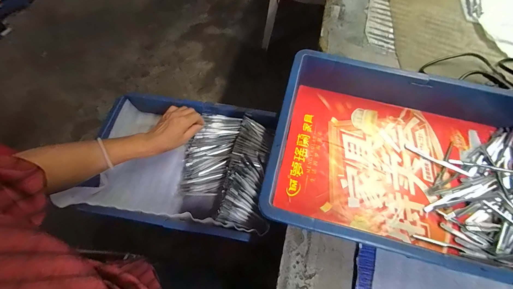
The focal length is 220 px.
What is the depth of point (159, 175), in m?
0.475
